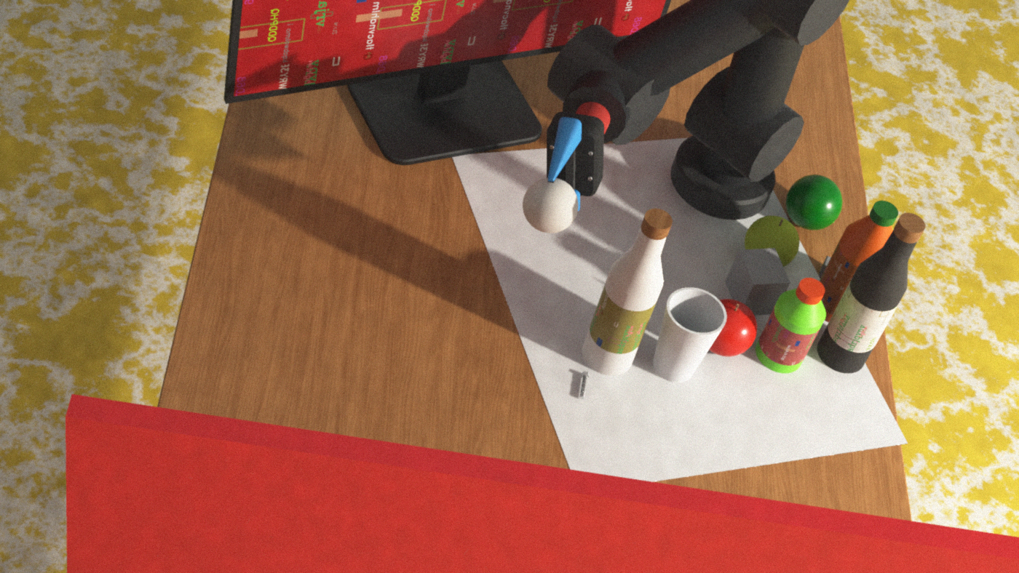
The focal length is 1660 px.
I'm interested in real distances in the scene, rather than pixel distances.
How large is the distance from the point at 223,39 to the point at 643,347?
1453mm

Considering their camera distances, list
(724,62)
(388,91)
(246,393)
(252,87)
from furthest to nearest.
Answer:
(724,62) → (388,91) → (252,87) → (246,393)

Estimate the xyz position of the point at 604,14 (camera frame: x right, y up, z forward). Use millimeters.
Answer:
(121, 348, 2116)

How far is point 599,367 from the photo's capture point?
1883mm

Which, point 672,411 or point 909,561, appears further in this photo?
point 672,411

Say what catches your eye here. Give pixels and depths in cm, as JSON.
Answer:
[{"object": "bottle", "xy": [628, 299], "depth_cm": 179.3}, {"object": "bolt", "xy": [584, 377], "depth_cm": 187.3}]

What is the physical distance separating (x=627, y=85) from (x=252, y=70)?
437 mm

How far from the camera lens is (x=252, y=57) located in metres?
1.914

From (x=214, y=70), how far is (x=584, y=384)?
1.415m

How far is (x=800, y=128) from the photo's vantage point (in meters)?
2.051

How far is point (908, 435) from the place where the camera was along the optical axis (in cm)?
277.2

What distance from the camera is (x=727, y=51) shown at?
1.897 m

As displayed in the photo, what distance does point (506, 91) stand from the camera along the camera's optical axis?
216.4 cm

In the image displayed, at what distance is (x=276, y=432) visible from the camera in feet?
3.823

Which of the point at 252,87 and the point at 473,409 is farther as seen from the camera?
the point at 252,87

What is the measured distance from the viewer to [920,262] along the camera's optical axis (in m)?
3.057

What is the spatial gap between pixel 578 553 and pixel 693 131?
3.048 ft

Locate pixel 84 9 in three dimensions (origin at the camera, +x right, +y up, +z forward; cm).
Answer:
(-79.0, 51.5, 307.2)
